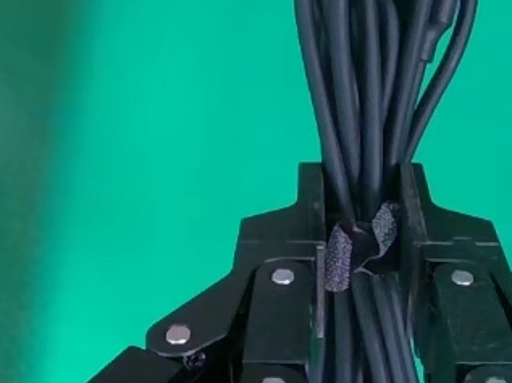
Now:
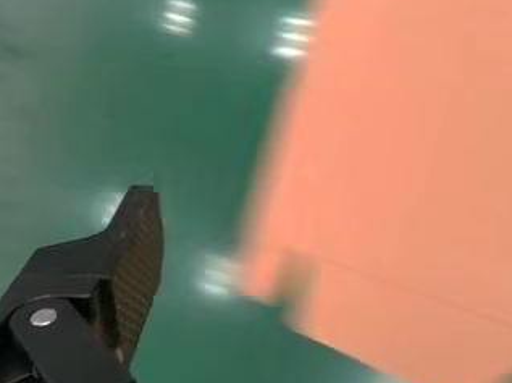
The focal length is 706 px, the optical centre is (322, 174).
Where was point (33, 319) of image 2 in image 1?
on the gripper
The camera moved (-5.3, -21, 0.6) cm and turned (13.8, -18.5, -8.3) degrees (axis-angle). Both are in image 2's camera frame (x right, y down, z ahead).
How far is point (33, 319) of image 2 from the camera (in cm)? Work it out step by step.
Same point in image 1: it moves with the camera, so can't triangulate
Depth by eye ≈ 10.9 cm
